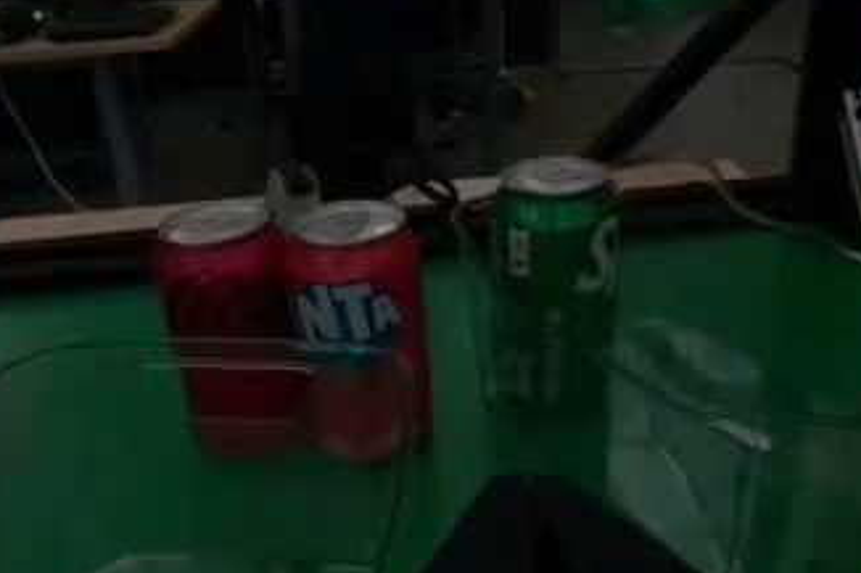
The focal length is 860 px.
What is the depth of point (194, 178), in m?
3.092
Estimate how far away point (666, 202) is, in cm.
71.9
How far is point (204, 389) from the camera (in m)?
0.429
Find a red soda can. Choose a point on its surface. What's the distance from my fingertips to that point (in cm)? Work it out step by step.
Where the fingertips would meet: pixel (518, 516), depth ≈ 11.0 cm
Red soda can: pixel (355, 254), depth ≈ 39.0 cm
Ahead = object depth - fingertip depth = 39.0 - 11.0 = 28.0 cm
Right of the fingertips ≈ -4.8 cm
Down from the fingertips ≈ -7.0 cm
Distance = √(ahead² + right² + down²) = √(28.0² + (-4.8)² + (-7.0)²) = 29.3 cm
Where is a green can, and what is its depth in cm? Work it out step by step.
Pixel: (553, 209)
Edges: (553, 159), (553, 405)
Span in pixels = 405 - 159 = 246 px
Actual span ≈ 13.2 cm
Distance from the camera = focal length × actual span / span in pixels = 860 × 13.2 / 246 = 46.1 cm
